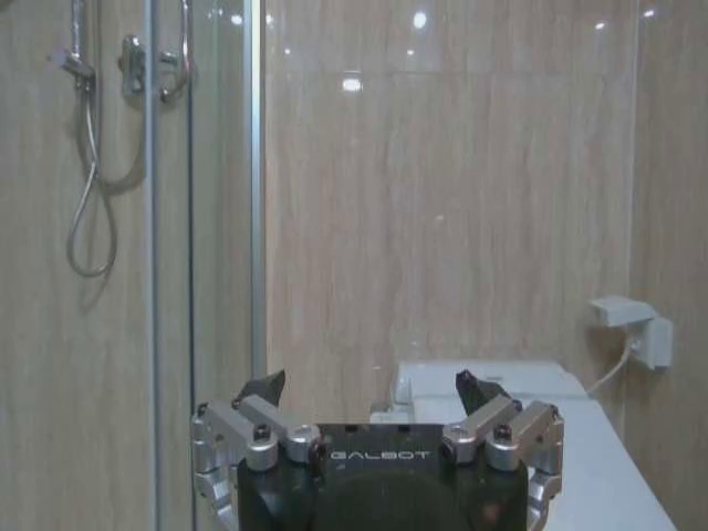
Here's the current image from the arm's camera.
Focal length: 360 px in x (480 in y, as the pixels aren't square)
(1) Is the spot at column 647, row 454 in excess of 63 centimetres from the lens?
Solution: Yes
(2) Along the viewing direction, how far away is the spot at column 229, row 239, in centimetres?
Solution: The spot at column 229, row 239 sits about 83.9 centimetres away.
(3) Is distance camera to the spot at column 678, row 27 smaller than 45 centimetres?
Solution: No
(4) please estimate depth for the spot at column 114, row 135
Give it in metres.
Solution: The camera is 1.002 metres from the spot at column 114, row 135.
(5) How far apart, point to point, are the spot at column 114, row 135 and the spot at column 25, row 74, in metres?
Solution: Just about 0.308 metres.
